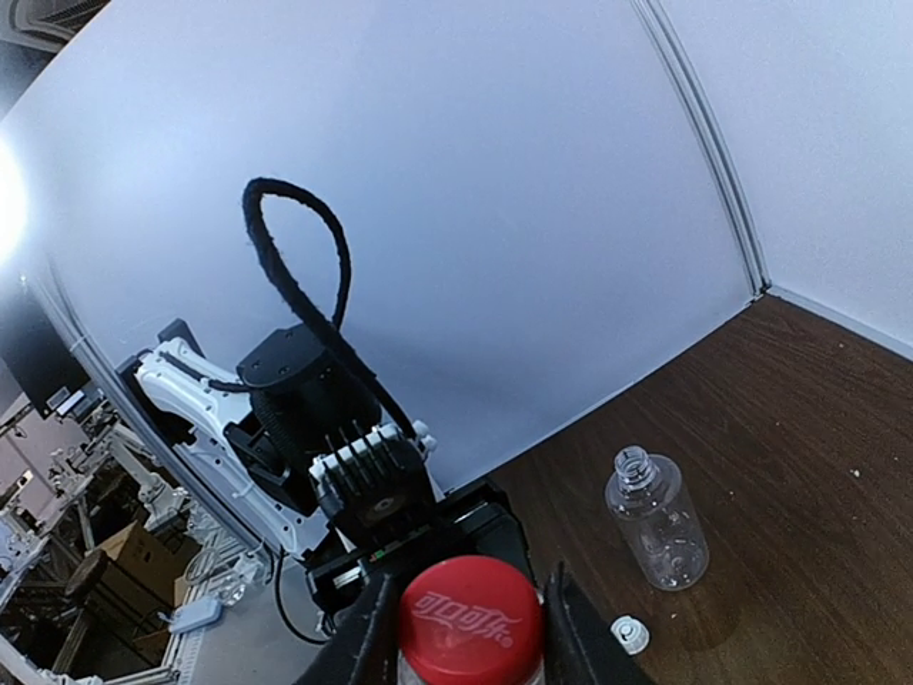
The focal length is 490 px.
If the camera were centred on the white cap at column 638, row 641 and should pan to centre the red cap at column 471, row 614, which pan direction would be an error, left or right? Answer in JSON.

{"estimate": "right"}

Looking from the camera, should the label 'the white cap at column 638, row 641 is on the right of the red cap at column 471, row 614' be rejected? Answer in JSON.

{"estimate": "no"}

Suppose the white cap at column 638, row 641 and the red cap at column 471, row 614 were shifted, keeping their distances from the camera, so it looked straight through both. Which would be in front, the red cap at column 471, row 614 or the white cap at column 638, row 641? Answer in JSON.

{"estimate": "the red cap"}

